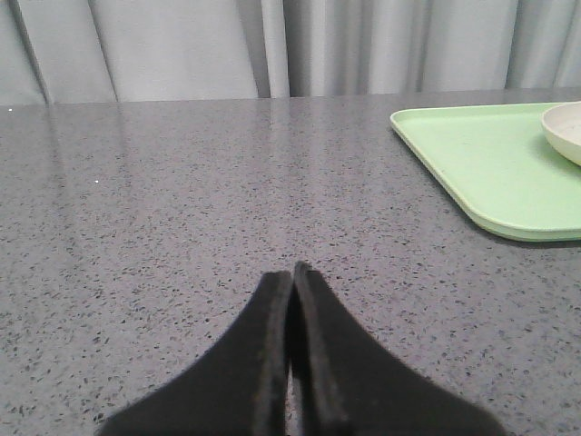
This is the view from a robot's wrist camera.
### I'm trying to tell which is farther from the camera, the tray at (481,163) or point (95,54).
point (95,54)

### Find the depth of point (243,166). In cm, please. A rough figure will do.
40 centimeters

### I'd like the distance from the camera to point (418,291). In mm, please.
235 millimeters

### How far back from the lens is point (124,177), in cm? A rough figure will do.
38 centimeters

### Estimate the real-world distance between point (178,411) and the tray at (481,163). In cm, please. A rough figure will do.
37 centimeters

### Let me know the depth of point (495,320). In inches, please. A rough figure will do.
8 inches

